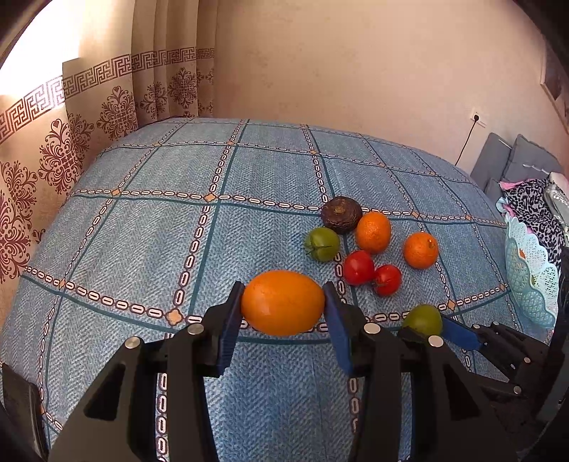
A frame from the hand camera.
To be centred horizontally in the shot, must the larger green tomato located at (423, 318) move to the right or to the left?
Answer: left
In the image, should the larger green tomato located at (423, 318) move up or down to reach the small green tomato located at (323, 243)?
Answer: up
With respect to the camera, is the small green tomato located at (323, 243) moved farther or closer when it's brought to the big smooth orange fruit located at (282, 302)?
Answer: closer
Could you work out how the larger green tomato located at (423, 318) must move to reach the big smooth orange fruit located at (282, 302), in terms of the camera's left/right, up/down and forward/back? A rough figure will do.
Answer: left 11 centimetres / up 3 centimetres / back 3 centimetres
